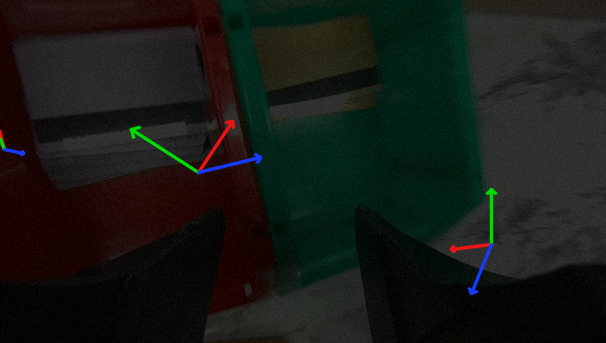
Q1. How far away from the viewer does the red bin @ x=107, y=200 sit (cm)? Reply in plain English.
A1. The image puts the red bin @ x=107, y=200 at a depth of 18.7 centimetres.

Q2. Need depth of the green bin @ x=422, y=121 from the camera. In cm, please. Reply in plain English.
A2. The camera depth at the green bin @ x=422, y=121 is 19.4 centimetres.

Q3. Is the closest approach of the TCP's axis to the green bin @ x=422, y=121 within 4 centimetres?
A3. No

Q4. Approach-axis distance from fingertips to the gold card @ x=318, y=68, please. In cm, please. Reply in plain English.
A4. To be level with the gold card @ x=318, y=68, the gripper must still advance 11.0 centimetres.

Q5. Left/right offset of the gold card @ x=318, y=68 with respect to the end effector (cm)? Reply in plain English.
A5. The left-right offset of the gold card @ x=318, y=68 with respect to the end effector is 1.7 centimetres to the right.

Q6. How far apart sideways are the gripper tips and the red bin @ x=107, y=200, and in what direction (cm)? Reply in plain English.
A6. The left/right displacement of the red bin @ x=107, y=200 relative to the tool tip is 11.4 centimetres to the left.

